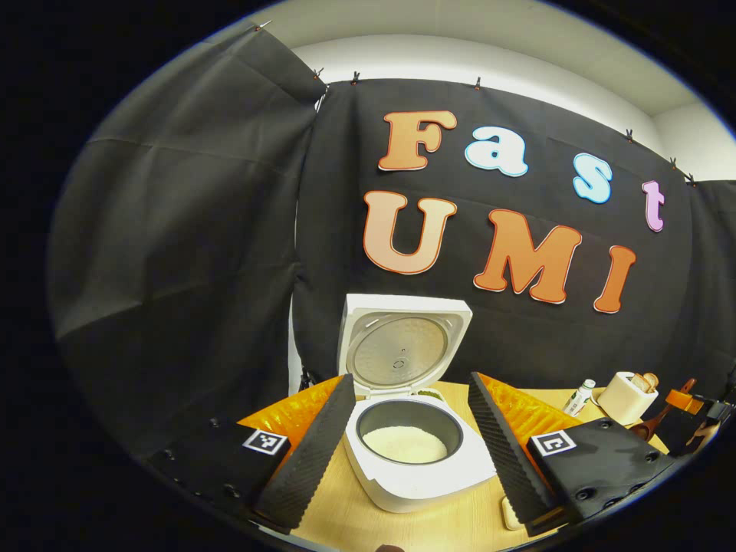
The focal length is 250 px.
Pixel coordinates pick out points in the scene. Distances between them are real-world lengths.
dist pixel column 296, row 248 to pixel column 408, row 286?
43.9 centimeters
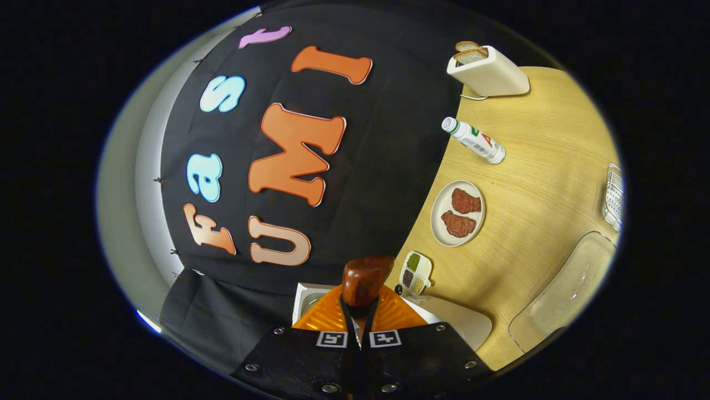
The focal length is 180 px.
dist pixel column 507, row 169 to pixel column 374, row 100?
50.1 centimeters
